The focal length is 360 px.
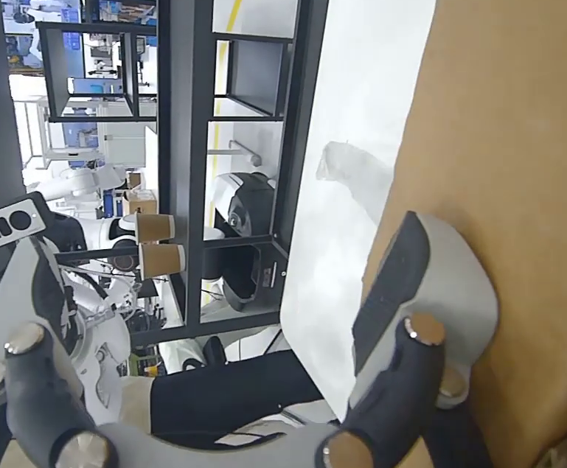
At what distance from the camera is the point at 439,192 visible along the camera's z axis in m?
0.110

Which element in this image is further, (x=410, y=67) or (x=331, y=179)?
(x=331, y=179)

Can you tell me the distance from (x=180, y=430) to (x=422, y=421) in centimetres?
83.9

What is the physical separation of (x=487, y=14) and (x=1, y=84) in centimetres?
71.6

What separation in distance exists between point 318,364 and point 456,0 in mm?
436

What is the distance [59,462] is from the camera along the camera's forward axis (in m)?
0.054

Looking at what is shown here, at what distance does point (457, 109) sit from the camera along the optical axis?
104 mm

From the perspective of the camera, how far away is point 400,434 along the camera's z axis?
0.069 meters

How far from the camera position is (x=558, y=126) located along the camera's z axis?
7.7 cm

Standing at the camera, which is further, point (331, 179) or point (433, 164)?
point (331, 179)

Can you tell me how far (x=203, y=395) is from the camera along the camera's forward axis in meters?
0.827

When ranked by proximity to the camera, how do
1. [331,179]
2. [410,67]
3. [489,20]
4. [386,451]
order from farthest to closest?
[331,179]
[410,67]
[489,20]
[386,451]

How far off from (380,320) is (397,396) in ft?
0.074

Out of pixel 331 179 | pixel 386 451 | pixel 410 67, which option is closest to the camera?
pixel 386 451

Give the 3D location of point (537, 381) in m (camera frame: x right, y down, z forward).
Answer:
(0.051, 0.030, 0.079)

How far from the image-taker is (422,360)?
0.252 ft

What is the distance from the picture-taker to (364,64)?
13.40 inches

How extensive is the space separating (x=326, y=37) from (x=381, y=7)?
0.089 meters

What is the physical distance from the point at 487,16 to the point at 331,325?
0.388 m

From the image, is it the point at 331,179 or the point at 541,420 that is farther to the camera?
the point at 331,179

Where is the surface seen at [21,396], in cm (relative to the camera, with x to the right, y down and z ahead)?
(-5.1, 3.3, 6.5)

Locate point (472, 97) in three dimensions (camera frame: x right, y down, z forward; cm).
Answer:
(5.0, -3.6, 9.8)

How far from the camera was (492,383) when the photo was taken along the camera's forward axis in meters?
0.088
